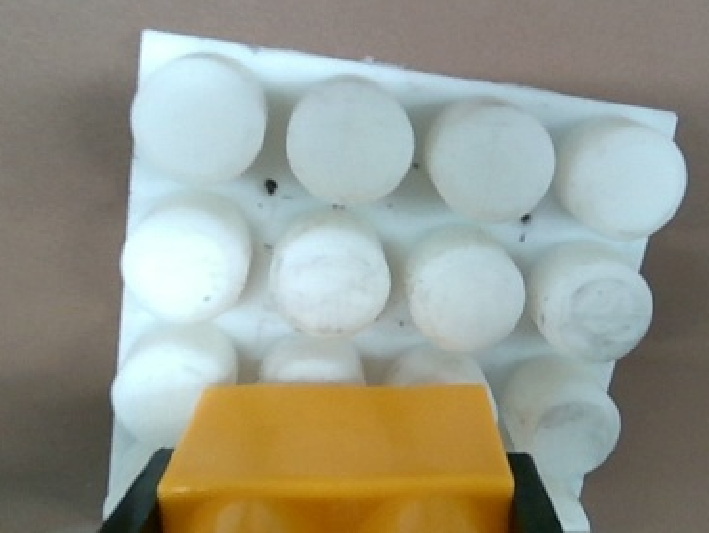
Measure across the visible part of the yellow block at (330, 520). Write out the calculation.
Real size: about 6.0 cm
Edge pixels: (163, 520), (506, 520)
Size in the image = 506 - 163 = 343 px
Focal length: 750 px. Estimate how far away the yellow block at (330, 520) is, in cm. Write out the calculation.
Depth = focal length * real size / size in the image = 750 * 6.0 / 343 = 13.1 cm
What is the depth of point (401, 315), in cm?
18.0
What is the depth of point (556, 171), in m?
0.172
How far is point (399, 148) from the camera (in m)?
0.161
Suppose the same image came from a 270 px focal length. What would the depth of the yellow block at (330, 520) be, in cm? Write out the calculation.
Depth = focal length * real size / size in the image = 270 * 6.0 / 343 = 4.7 cm
